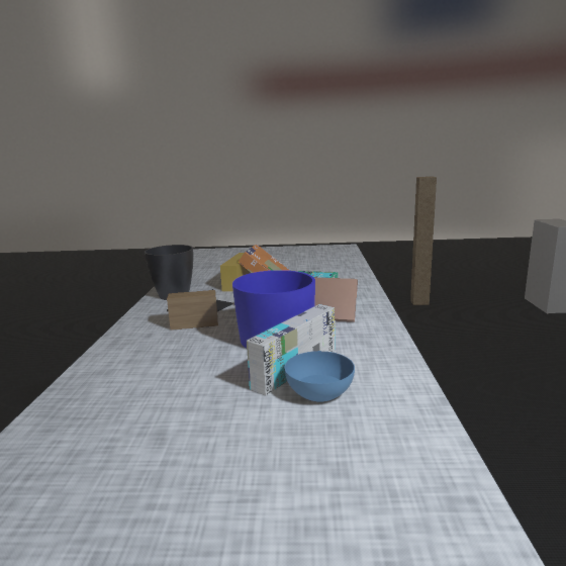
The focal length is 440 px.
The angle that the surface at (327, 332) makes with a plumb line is 0°.
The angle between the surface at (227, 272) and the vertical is 0°.
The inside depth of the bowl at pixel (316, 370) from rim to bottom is 28 mm.
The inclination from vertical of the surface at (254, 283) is 2°.
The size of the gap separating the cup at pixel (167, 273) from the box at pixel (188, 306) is 120 mm.
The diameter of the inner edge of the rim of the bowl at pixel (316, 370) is 82 mm.
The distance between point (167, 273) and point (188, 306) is 158 mm.
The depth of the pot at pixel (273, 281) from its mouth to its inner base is 92 mm.
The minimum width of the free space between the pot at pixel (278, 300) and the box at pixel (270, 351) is 11 mm.
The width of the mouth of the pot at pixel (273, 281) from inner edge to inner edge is 117 mm.
